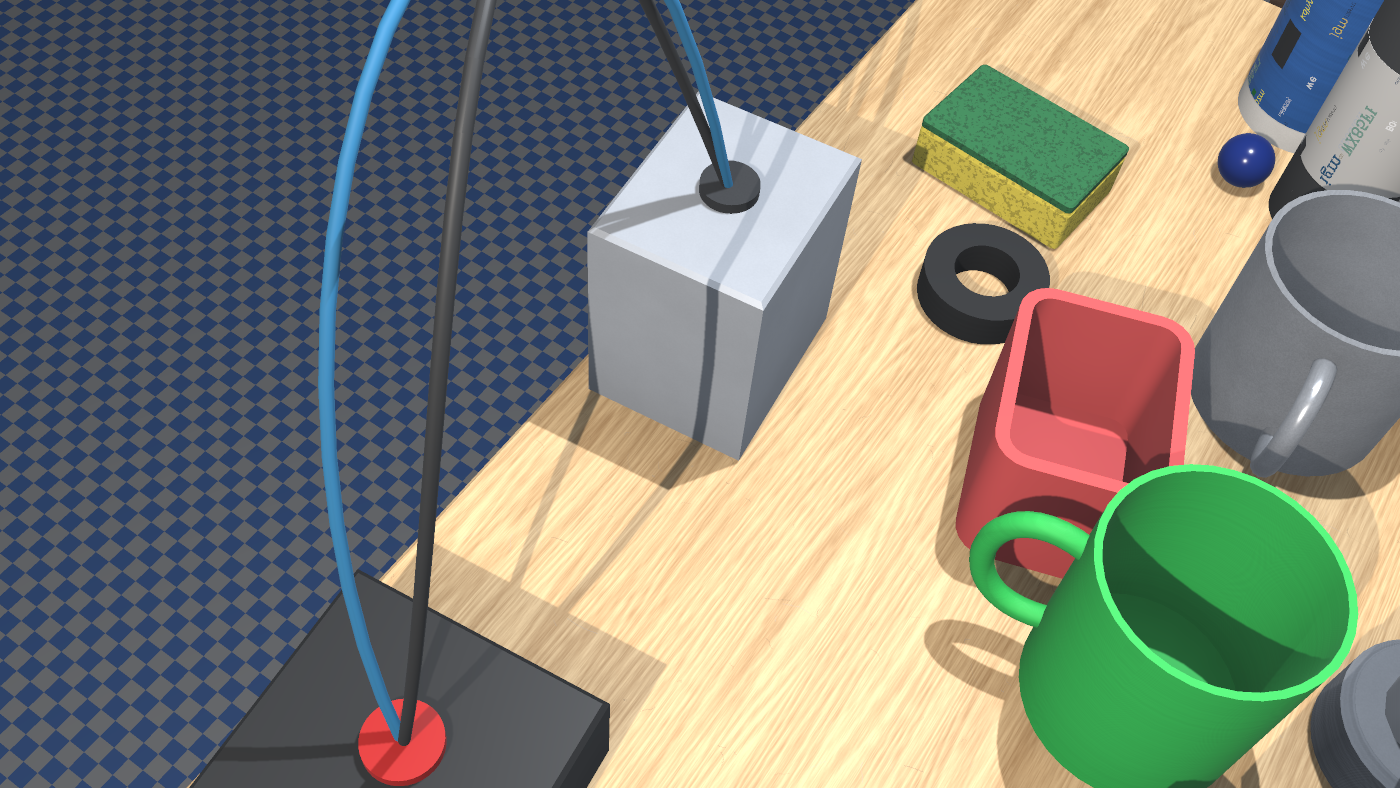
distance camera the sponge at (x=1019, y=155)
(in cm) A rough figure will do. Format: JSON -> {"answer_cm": 69}
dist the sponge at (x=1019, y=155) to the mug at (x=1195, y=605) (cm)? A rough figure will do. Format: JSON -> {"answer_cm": 24}
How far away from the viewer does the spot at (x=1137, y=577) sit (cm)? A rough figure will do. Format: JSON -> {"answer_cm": 57}
